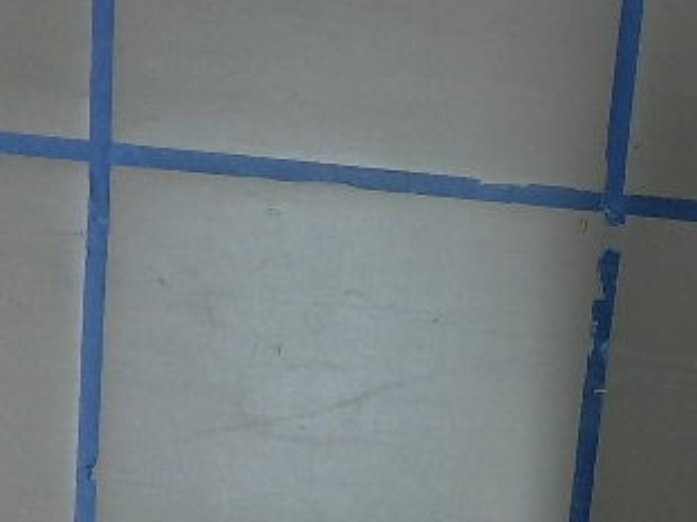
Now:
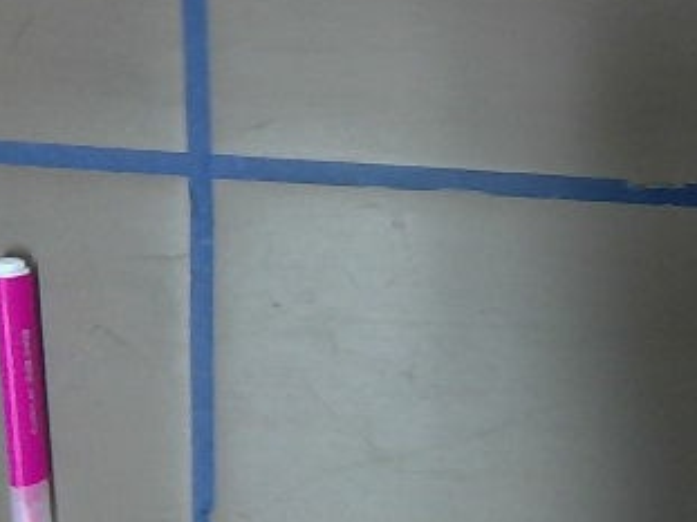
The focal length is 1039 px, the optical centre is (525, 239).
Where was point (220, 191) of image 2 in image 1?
[117, 176]
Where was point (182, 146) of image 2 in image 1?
[85, 134]
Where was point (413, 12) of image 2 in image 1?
[292, 25]
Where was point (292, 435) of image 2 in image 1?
[172, 399]
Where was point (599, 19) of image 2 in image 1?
[454, 38]
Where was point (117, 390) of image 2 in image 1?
[16, 351]
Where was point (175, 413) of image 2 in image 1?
[67, 374]
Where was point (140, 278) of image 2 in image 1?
[41, 250]
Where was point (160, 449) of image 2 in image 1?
[52, 406]
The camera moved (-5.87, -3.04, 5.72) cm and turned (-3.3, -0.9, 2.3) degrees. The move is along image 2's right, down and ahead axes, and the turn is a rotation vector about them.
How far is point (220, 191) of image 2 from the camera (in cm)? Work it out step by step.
In image 1: (117, 176)
Lens distortion: small
Without the rotation = (117, 176) rotated by (3.3, 0.9, -2.3) degrees = (130, 132)
Disparity in x = 130 - 220 = -90 px
Pixels from centre = 130 - 525 = -395 px
Depth = (focal length × move right - pixels from centre × move ahead) / disparity = (1039 × (-5.87) - (-395) × 5.72) / (-90) = (-6098.93 - (-2259.4)) / (-90) = -3839.53 / (-90) = 42.7 cm
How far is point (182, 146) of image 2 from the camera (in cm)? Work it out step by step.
In image 1: (85, 134)
Lens distortion: small
Without the rotation = (85, 134) rotated by (3.3, 0.9, -2.3) degrees = (96, 92)
Disparity in x = 96 - 182 = -86 px
Pixels from centre = 96 - 525 = -429 px
Depth = (focal length × move right - pixels from centre × move ahead) / disparity = (1039 × (-5.87) - (-429) × 5.72) / (-86) = (-6098.93 - (-2453.88)) / (-86) = -3645.05 / (-86) = 42.4 cm
